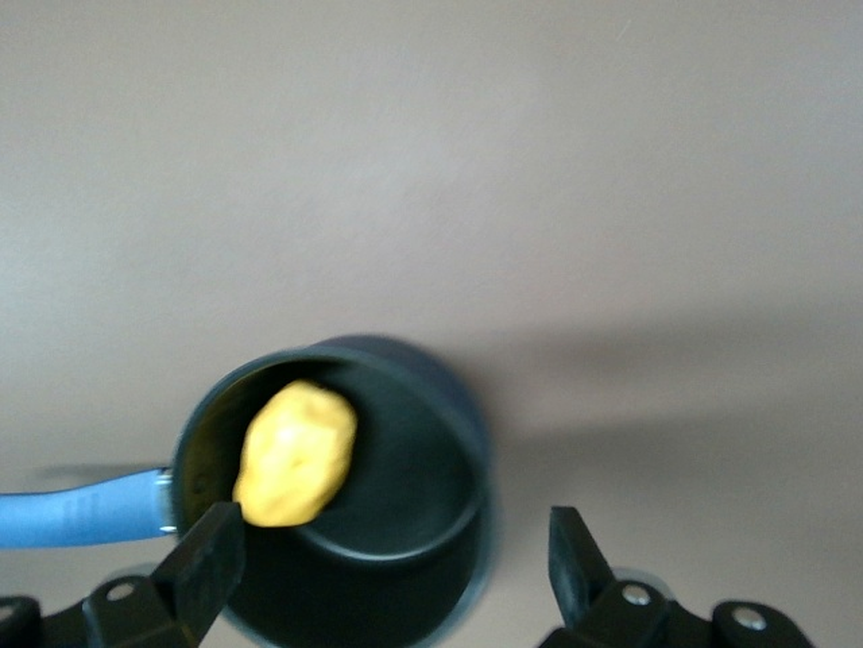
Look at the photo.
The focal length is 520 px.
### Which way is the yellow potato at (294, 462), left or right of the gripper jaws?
For the yellow potato at (294, 462), it's left.

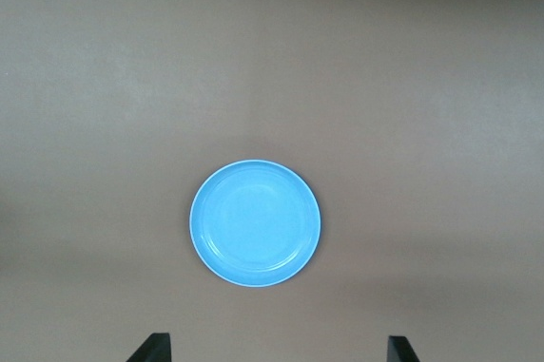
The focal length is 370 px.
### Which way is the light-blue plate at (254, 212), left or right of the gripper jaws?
For the light-blue plate at (254, 212), it's left.

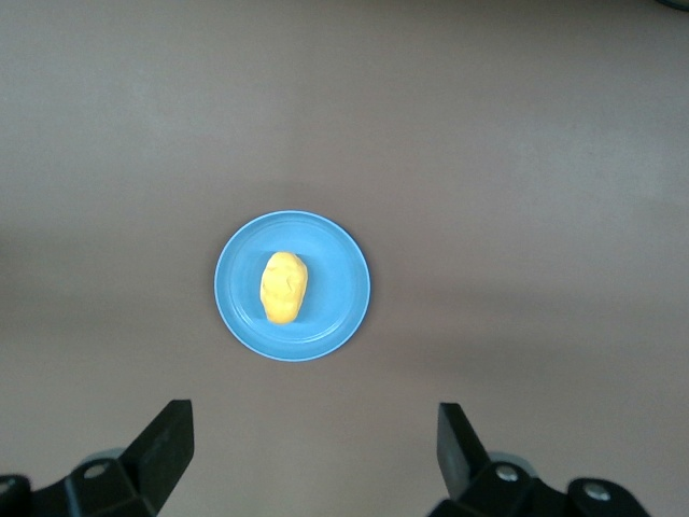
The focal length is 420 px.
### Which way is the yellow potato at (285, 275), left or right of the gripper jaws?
For the yellow potato at (285, 275), it's left.

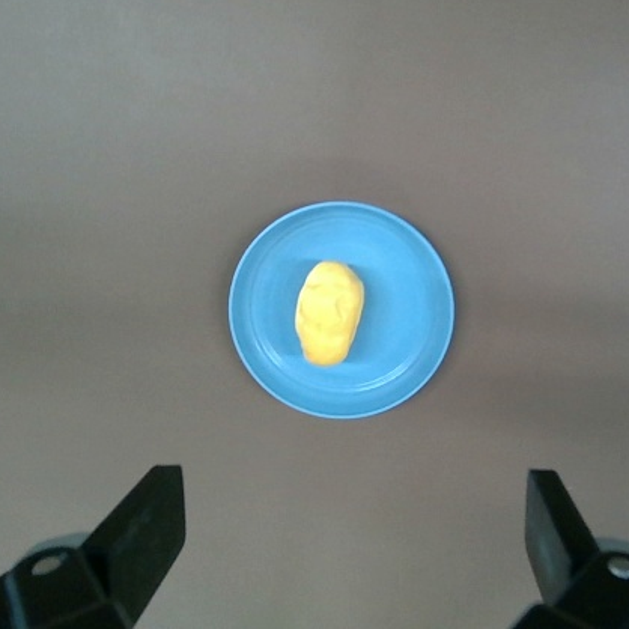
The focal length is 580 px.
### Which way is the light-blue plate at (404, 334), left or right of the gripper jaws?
For the light-blue plate at (404, 334), it's right.

